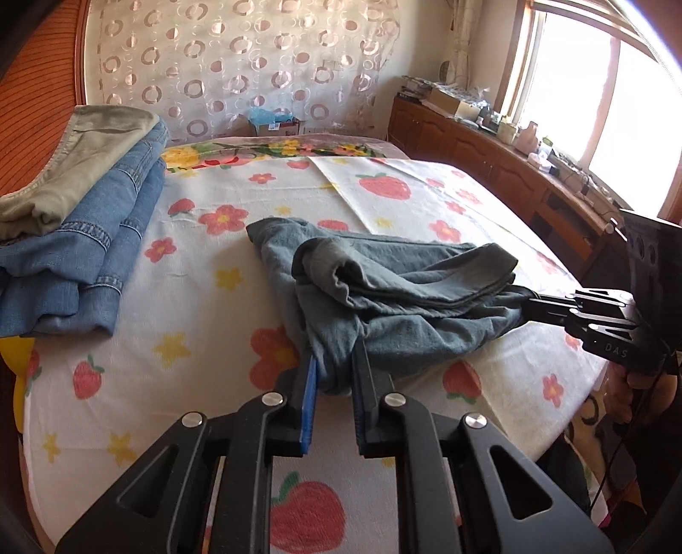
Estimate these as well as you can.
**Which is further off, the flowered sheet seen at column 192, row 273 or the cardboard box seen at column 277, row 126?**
The more distant is the cardboard box.

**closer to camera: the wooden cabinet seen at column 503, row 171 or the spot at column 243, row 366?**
The spot at column 243, row 366 is nearer.

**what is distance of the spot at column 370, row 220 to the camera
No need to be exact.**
About 28 centimeters from the camera.

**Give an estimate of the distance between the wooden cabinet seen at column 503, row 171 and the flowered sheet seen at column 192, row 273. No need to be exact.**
It comes to 152 centimeters.

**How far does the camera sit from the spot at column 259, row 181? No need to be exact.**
Roughly 31 centimeters.

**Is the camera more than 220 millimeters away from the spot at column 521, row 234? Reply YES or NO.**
YES

